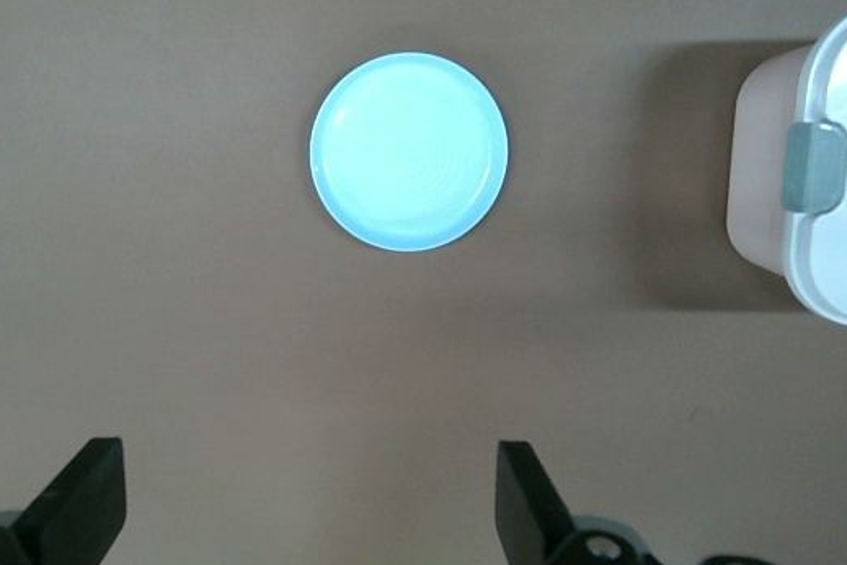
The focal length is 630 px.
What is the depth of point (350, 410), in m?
0.66
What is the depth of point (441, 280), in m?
0.63
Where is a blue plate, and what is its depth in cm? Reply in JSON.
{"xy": [410, 152], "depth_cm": 60.6}
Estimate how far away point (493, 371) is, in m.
0.64
